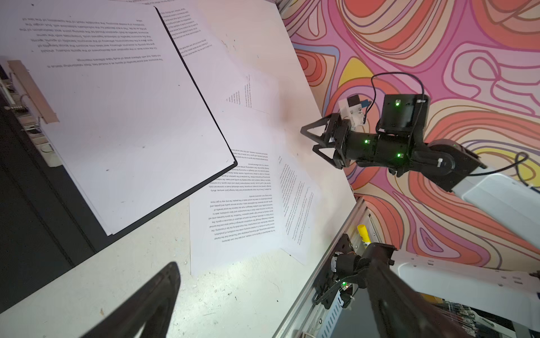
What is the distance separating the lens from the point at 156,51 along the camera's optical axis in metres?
0.33

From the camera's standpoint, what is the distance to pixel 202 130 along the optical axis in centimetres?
34.8

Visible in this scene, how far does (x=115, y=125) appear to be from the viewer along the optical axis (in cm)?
26.2

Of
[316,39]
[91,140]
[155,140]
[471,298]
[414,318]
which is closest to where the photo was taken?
[414,318]

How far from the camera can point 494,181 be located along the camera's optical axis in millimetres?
281

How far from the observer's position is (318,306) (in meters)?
0.43

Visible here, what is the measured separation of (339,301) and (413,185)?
15.82 inches

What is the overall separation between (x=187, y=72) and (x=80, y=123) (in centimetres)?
18.3

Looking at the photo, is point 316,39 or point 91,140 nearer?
point 91,140

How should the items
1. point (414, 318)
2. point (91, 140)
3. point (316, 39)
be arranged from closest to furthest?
1. point (414, 318)
2. point (91, 140)
3. point (316, 39)

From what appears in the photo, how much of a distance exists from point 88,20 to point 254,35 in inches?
14.33

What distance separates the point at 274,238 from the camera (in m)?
0.40

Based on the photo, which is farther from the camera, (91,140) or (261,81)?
(261,81)

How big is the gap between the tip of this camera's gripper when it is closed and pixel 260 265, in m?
0.30

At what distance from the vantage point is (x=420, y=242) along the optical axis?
2.127ft

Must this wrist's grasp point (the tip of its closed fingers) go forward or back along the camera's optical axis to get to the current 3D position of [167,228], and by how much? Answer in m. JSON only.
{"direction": "forward", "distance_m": 0.182}

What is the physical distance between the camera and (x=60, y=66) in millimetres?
239

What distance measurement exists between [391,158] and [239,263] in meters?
0.34

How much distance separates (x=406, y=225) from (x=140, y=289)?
0.80 m

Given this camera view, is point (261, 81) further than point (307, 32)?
No

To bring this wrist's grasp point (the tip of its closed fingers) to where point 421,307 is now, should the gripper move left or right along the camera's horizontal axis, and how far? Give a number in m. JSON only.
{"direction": "right", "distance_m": 0.050}

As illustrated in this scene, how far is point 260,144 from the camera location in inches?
17.21

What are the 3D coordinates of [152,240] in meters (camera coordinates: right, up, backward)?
(-0.165, -0.098, -0.260)

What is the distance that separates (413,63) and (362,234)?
0.49 m

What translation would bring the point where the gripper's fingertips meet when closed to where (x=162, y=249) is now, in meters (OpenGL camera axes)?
(-0.153, -0.060, -0.172)

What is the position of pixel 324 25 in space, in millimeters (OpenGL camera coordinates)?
(174, 433, -626)

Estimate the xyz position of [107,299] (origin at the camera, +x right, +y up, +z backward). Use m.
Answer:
(-0.192, -0.146, -0.220)
